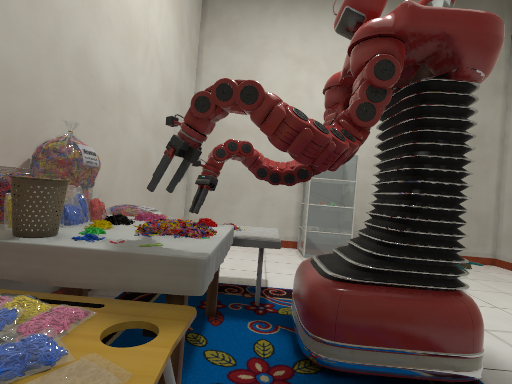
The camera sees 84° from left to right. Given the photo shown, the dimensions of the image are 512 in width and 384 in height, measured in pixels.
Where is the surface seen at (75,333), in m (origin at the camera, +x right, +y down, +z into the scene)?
(-0.256, 0.201, 0.405)

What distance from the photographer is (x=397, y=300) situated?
776mm

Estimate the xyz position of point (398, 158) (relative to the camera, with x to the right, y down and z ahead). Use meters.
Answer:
(0.448, -0.105, 0.900)

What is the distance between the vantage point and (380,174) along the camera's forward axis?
1.040 metres

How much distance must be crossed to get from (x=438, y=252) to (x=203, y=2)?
298.8 cm

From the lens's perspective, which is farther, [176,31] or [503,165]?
[503,165]

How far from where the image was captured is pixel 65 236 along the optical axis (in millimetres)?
636

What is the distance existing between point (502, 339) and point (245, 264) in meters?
1.332

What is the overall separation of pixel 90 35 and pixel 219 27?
1941 mm

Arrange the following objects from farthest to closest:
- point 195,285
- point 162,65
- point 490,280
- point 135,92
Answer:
point 490,280, point 162,65, point 135,92, point 195,285

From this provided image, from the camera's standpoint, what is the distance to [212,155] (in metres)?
1.087

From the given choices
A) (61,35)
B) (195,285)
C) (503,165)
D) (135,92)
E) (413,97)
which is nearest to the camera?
(195,285)

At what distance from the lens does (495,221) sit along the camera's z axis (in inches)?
106.73

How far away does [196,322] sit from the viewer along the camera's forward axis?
3.361ft

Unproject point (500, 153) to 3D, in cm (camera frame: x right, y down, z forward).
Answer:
(232.4, -36.6, 271.9)

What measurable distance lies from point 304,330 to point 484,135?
115.39 inches

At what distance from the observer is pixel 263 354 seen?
85.3 centimetres

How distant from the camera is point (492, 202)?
271.4 cm

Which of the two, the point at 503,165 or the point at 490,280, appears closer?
the point at 490,280

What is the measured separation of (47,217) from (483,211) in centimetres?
335.0

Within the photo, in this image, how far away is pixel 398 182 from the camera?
0.899 m

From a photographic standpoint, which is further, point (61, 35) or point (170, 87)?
point (170, 87)

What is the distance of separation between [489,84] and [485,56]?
2.644 m
